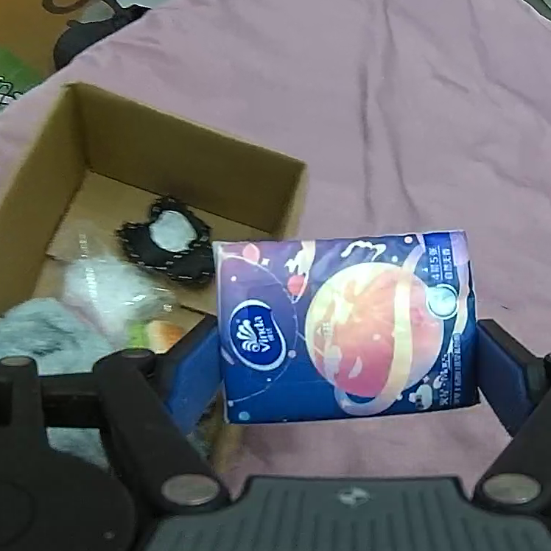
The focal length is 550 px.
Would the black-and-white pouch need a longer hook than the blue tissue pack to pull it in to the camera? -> yes
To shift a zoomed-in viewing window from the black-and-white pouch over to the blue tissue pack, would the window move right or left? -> right
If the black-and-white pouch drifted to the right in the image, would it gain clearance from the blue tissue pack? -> no
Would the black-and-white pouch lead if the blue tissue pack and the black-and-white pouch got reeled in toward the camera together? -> no
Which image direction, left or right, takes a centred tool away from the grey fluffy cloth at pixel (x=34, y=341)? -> right
